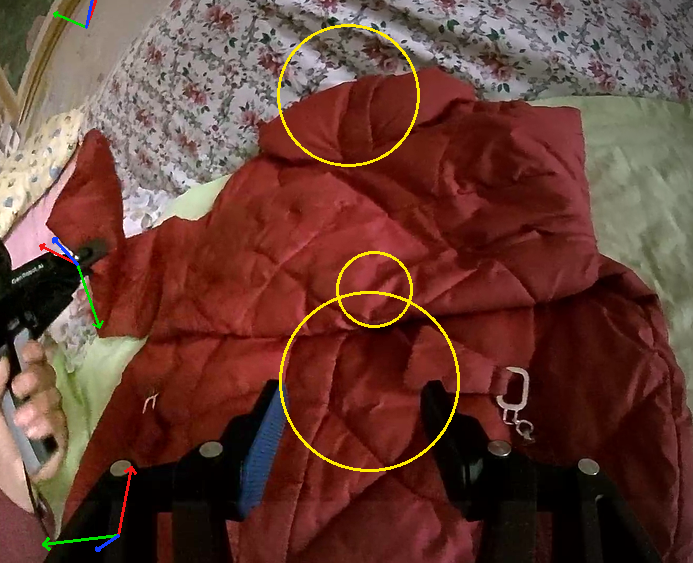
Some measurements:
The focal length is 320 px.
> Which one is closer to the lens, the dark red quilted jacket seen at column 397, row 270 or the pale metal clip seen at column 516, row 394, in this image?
The pale metal clip
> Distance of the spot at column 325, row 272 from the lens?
22.2 cm
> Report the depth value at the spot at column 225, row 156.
49.8 cm
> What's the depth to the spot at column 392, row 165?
25.7 cm
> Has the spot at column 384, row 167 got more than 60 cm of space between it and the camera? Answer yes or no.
No
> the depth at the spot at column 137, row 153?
52.2 cm
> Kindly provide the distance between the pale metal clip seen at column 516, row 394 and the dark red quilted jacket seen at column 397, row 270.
10.8 cm
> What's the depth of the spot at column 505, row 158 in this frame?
19.3 cm
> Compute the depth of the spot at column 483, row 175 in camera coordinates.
20.6 cm
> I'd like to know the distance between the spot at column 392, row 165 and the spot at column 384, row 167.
0.8 cm
